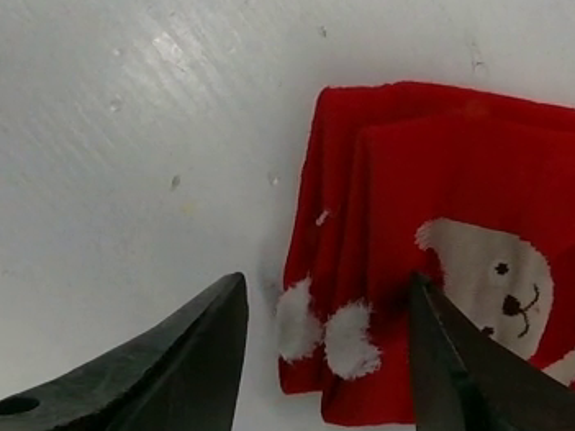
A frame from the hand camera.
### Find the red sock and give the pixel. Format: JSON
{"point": [547, 299]}

